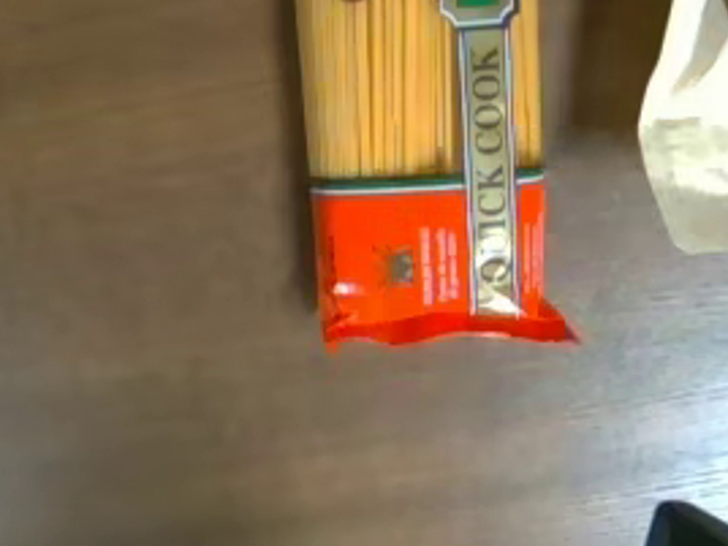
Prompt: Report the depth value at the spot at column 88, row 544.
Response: The spot at column 88, row 544 sits about 38.1 centimeters away.

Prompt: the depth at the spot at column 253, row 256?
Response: The spot at column 253, row 256 sits about 35.1 centimeters away.

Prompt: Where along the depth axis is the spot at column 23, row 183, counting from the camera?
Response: I'd estimate 34.5 centimeters.

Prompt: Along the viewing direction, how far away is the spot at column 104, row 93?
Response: The spot at column 104, row 93 sits about 33.7 centimeters away.

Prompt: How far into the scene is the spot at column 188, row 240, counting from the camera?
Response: Estimated at 35.0 centimeters.

